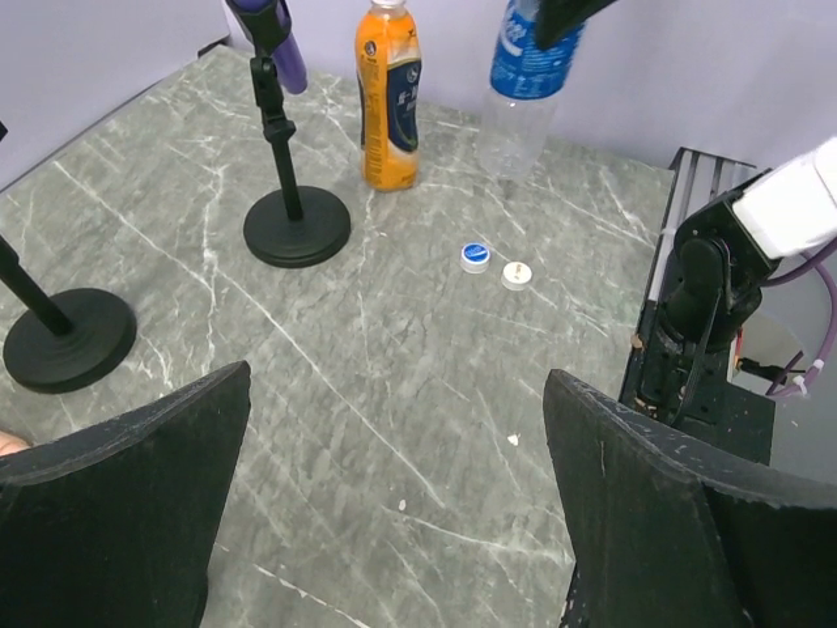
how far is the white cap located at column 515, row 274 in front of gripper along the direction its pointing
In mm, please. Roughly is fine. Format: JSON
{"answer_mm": 285}
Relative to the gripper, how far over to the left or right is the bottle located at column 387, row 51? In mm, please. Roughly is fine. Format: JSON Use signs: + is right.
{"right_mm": -26}
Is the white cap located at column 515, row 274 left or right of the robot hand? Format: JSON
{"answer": "right"}
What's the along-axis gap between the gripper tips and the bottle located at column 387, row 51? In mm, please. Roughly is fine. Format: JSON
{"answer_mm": 403}
